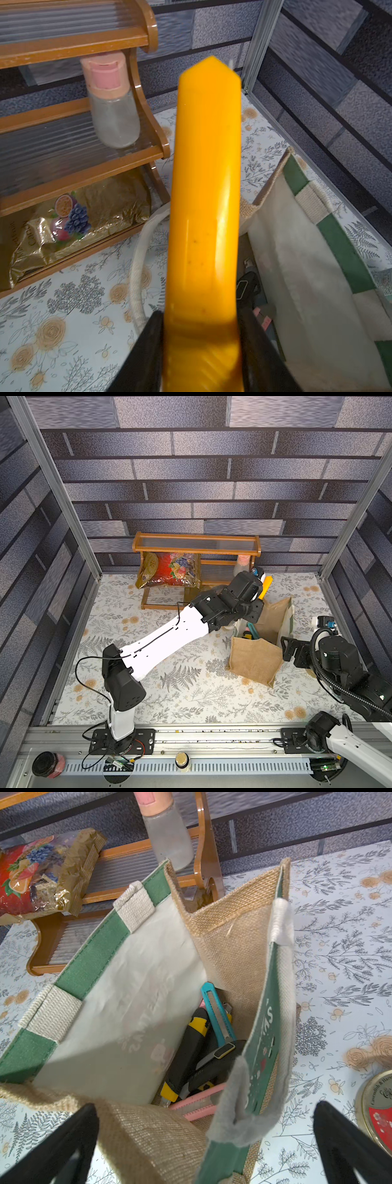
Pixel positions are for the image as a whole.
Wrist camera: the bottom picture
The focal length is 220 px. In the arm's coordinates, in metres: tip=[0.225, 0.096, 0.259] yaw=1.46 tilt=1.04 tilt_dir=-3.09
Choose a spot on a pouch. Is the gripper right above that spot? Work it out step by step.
Pouch: pixel (124, 1002)
Spot straight below the gripper: (209, 1116)
Offset right in the picture ≈ -0.119 m
Offset up in the picture ≈ 0.114 m
Picture right, in the arm's axes = (cos(yaw), sin(yaw)) = (cos(1.46), sin(1.46)) = (0.111, 0.994)
Picture up, in the arm's axes = (-sin(yaw), cos(yaw)) = (-0.994, 0.111)
Move = offset right × picture right + offset up × picture up = -0.119 × (0.111, 0.994) + 0.114 × (-0.994, 0.111) = (-0.127, -0.106) m
New position = tip + move = (0.225, 0.096) + (-0.127, -0.106) = (0.098, -0.010) m
Distance to move = √((-0.127)² + (-0.106)²) = 0.165 m
Lined up (within 0.02 m)? 0.165 ≥ 0.02, so no
